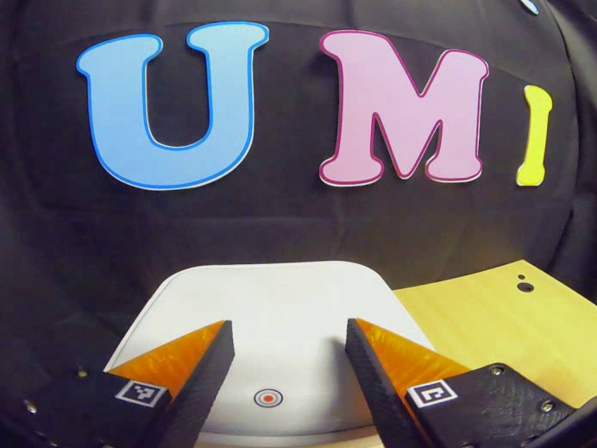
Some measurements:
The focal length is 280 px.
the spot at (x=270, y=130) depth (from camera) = 16.2 inches
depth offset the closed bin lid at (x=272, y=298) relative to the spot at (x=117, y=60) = -2.7 inches
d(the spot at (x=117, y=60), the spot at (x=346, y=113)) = 15.7 inches
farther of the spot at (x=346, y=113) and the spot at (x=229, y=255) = the spot at (x=229, y=255)
